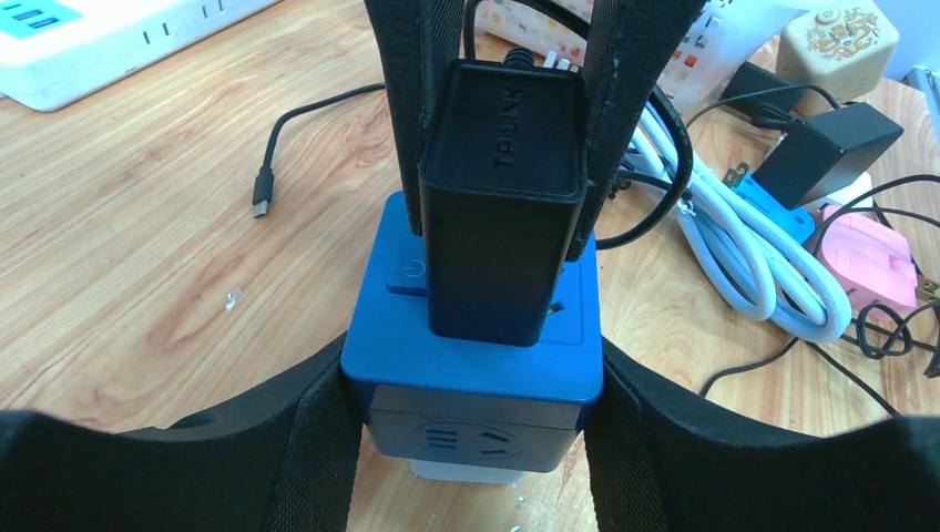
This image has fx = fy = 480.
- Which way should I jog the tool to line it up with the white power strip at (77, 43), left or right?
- The white power strip at (77, 43) is positioned to the gripper's left.
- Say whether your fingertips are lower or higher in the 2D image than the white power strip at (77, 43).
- In the 2D image, the fingertips appear lower than the white power strip at (77, 43).
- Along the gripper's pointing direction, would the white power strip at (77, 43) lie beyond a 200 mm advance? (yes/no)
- No.
